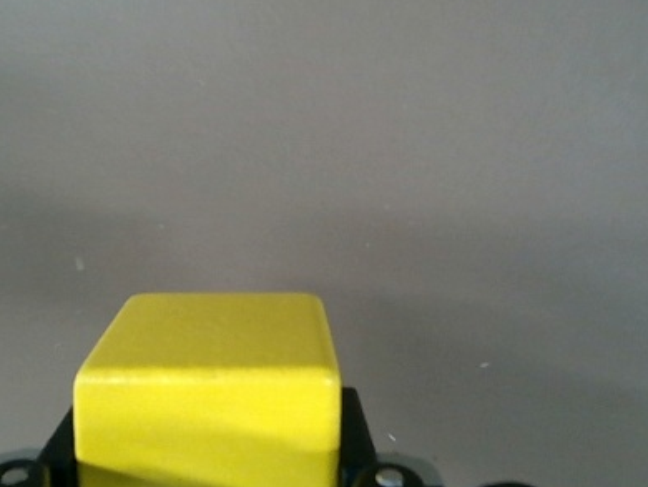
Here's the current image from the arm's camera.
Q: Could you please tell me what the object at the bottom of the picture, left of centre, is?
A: It is a yellow block with rounded edges.
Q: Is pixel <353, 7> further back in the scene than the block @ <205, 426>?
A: Yes
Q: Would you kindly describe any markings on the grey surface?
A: A few small, pale specks
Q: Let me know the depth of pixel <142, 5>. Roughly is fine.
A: 263 mm
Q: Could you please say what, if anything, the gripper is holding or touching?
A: The gripper appears to be holding a yellow block between its black fingers.
